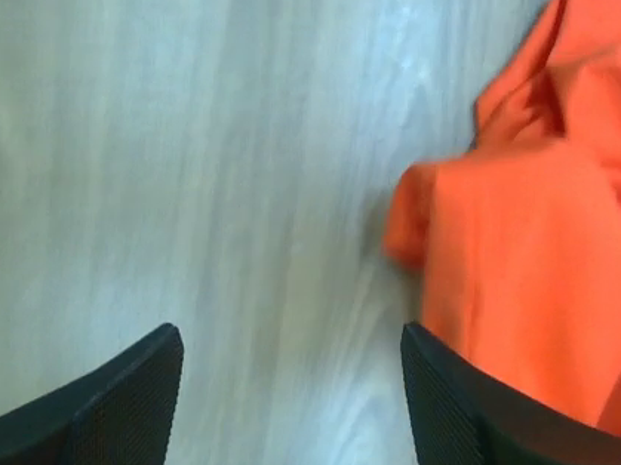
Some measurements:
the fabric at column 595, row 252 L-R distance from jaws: right 10.7 cm
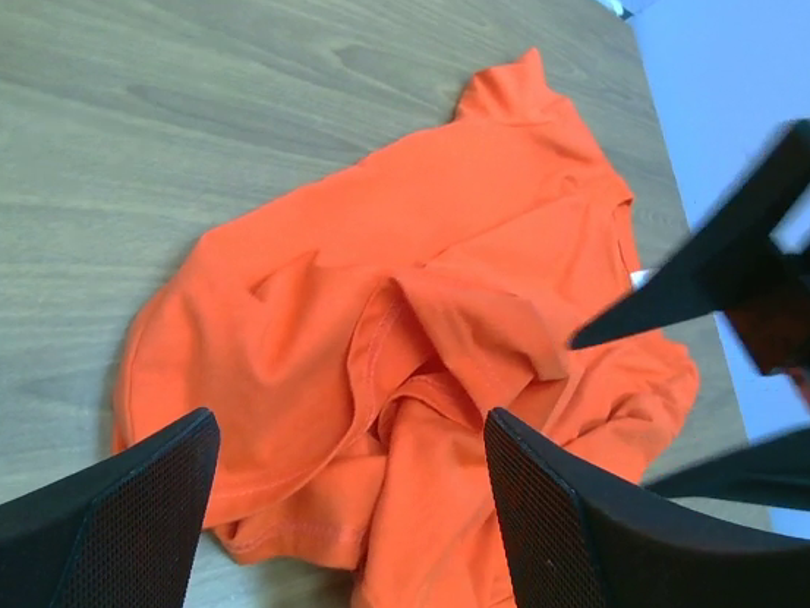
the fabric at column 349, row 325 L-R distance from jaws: left 0.5 cm
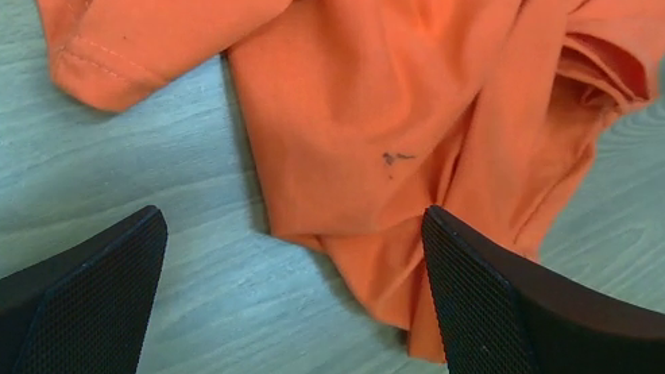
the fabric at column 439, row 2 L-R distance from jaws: right 7.1 cm
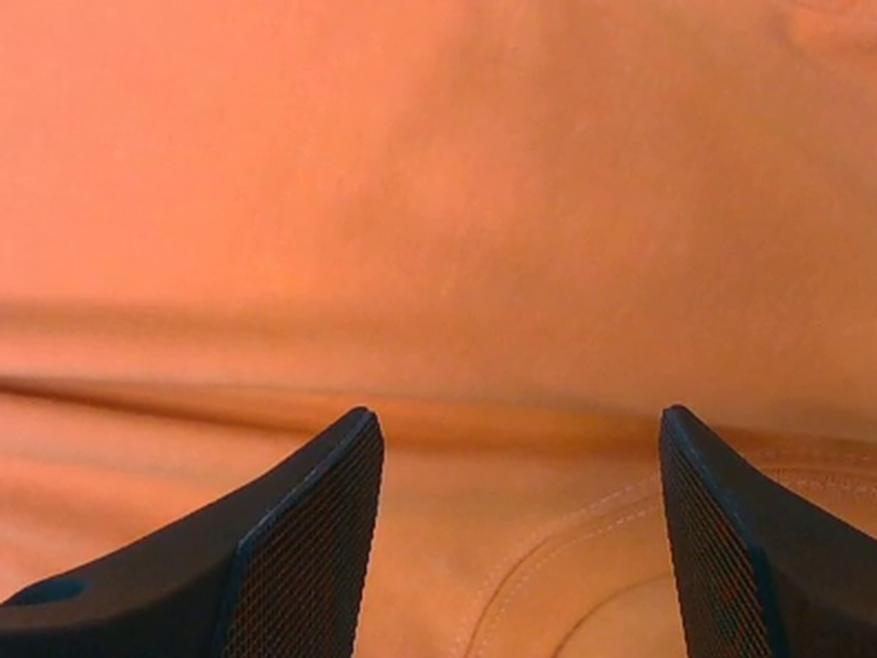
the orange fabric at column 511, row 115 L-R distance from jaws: left 0.3 cm
